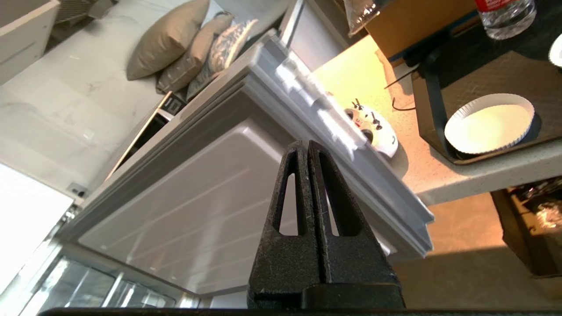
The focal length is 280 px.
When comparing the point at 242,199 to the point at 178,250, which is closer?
the point at 242,199

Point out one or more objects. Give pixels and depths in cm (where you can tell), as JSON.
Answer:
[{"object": "swung-open fridge door", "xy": [197, 198], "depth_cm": 37.7}, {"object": "speckled beige worktop", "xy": [439, 175]}, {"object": "dark tray", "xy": [483, 79]}, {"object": "white fluted paper plate", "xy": [489, 123]}]

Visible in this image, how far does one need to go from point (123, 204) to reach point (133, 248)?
169 millimetres

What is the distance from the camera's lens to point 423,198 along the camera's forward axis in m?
0.432

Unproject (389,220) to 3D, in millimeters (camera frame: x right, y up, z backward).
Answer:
(141, -80, -369)

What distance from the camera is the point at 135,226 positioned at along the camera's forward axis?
18.89 inches

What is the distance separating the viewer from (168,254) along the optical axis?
54.9 centimetres

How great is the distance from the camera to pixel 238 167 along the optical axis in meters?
0.313

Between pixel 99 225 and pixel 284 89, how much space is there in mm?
446

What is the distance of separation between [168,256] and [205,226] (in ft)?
0.619

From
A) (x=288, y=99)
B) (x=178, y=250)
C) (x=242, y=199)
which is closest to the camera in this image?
(x=288, y=99)

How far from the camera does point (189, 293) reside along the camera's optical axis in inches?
29.01

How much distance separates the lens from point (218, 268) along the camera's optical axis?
1.856 ft

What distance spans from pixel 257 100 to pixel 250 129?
0.115ft

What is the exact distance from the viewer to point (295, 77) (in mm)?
282

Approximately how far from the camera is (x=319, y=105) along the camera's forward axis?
1.002 ft

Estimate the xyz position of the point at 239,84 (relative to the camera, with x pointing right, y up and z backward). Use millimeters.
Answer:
(-37, 64, -242)

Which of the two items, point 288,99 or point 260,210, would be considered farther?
point 260,210
